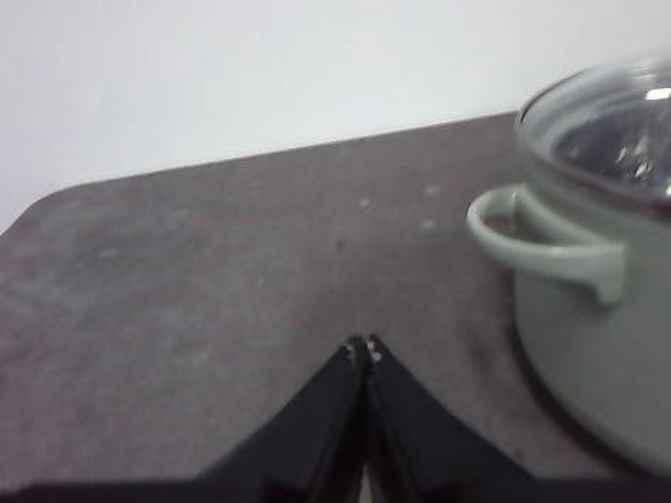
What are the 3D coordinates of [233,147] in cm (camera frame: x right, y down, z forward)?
(-12.3, -12.7, 78.7)

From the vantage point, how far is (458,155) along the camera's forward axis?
2.252ft

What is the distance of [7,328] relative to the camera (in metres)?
0.51

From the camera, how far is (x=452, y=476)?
0.08m

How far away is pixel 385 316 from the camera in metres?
0.43

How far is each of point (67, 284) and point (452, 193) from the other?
0.35 m

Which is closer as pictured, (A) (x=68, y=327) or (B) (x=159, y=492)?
(B) (x=159, y=492)

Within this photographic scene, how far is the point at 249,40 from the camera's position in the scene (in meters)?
0.73

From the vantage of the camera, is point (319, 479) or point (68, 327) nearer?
point (319, 479)

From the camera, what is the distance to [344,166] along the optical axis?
2.336 feet

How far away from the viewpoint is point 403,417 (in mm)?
95

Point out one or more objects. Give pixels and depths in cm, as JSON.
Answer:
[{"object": "steamer", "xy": [666, 340], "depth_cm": 23.1}]

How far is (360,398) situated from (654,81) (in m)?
0.32

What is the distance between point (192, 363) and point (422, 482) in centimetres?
36.5

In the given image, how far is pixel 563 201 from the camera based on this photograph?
0.25 meters

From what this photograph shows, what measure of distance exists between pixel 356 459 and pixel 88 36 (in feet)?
2.35

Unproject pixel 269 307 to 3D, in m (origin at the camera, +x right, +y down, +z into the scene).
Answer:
(-0.048, 0.041, 0.472)

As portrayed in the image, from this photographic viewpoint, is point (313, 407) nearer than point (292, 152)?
Yes
